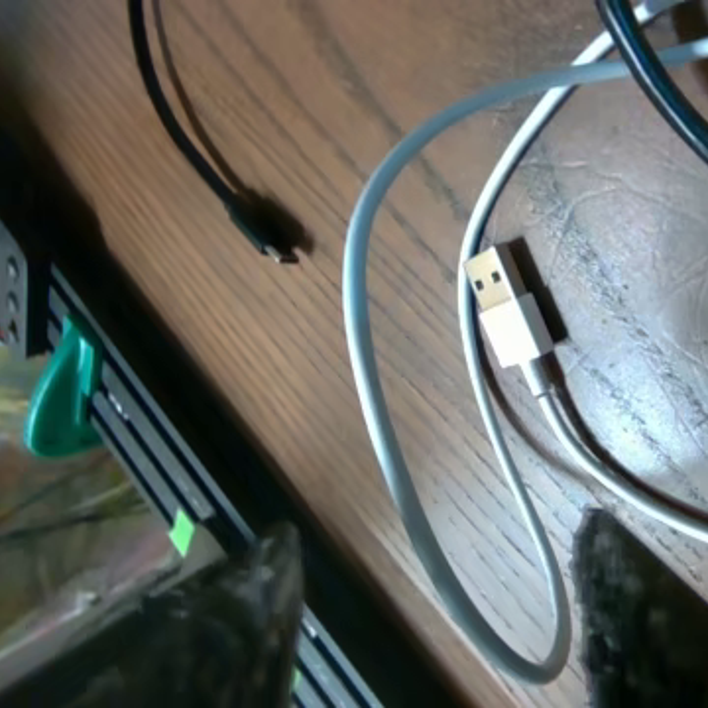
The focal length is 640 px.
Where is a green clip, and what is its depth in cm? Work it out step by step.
Position in the image: (59, 435)
Edges: (38, 387), (97, 387)
Span in pixels = 97 - 38 = 59 px
Actual span ≈ 2.5 cm
Distance from the camera = focal length · actual span / span in pixels = 640 · 2.5 / 59 = 27.1 cm
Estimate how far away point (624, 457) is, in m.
0.14
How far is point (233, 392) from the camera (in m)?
0.23
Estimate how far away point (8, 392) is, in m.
1.32
